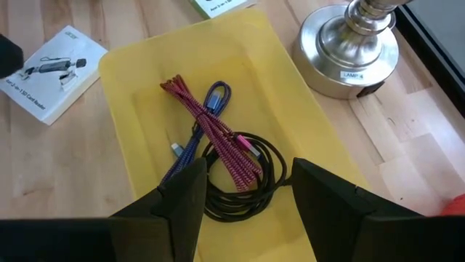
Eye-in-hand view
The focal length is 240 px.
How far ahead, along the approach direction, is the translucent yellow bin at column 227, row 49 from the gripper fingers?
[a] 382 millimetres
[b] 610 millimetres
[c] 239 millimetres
c
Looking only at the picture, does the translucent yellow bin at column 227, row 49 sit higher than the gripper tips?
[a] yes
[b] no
a
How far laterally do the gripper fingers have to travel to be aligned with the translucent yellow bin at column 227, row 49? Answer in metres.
Left by 0.017 metres
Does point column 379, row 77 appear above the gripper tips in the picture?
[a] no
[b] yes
b
